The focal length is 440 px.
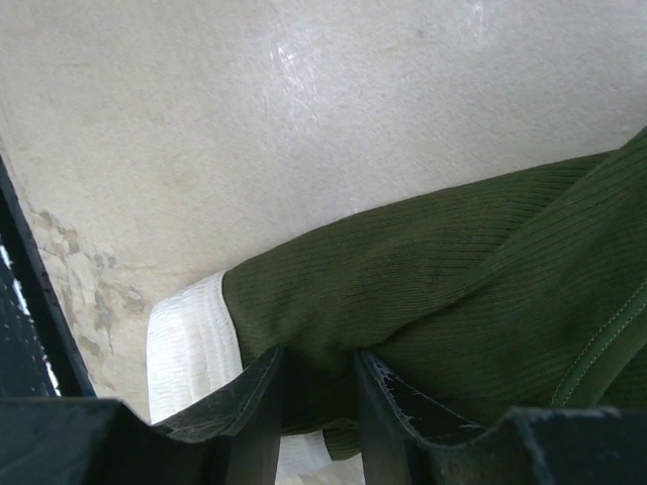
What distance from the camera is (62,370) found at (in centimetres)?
22.7

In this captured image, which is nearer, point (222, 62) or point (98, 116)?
point (222, 62)

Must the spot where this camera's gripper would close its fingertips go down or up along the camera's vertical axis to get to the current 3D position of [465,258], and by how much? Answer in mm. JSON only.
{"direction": "up", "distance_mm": 33}

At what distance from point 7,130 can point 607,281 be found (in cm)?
25.7

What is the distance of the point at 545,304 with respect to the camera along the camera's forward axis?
122 millimetres

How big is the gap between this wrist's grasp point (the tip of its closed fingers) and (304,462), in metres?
0.040

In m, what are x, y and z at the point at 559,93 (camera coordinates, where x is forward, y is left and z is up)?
(0.117, -0.064, 0.040)

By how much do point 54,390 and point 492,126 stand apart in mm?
243

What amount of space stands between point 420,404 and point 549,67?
0.095 m

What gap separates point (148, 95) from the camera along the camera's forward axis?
174 millimetres

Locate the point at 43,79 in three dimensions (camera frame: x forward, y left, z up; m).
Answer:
(0.196, 0.125, 0.073)

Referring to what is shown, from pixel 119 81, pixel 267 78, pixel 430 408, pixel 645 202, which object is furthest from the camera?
pixel 119 81

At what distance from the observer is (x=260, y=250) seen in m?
0.165

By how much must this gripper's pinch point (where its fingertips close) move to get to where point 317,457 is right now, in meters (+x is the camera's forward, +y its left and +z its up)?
(0.006, 0.000, -0.037)

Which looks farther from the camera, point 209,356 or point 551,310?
point 209,356

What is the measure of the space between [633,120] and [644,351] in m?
0.060

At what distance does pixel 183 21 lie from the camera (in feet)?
0.528

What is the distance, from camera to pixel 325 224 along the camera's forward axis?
152 millimetres

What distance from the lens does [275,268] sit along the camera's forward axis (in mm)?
148

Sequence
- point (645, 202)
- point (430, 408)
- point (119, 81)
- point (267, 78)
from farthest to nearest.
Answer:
1. point (119, 81)
2. point (267, 78)
3. point (645, 202)
4. point (430, 408)

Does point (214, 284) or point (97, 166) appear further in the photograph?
point (97, 166)

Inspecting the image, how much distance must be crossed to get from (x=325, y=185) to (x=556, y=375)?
0.300 feet

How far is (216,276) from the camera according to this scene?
16.3 centimetres

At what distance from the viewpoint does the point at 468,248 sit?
0.419 ft

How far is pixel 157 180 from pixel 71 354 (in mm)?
112

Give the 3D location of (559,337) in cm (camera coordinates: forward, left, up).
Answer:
(12.3, -6.7, -2.7)

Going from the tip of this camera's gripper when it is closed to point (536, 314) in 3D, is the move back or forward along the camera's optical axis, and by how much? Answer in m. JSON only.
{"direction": "back", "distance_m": 0.022}
